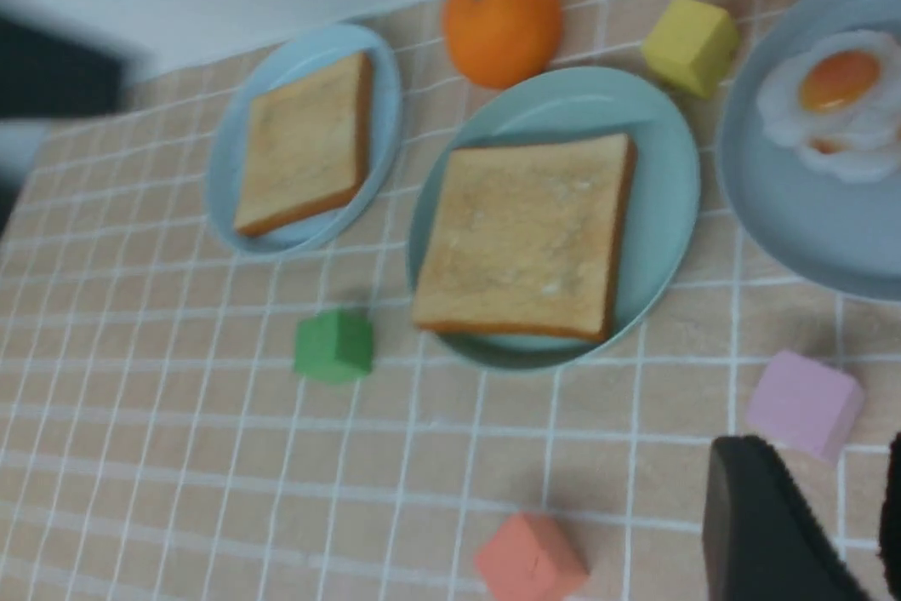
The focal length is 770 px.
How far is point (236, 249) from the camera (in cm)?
57.2
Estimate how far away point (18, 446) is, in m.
0.66
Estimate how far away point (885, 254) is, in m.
0.36
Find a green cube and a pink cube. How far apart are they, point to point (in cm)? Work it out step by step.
Green cube: at (332, 334), depth: about 47.3 cm
Pink cube: at (808, 395), depth: about 32.4 cm
Difference across the image: about 23.6 cm
Depth difference = 47.3 - 32.4 = 14.9 cm
Total distance = sqrt(difference across the image^2 + depth difference^2) = sqrt(23.6^2 + 14.9^2) = 27.9 cm
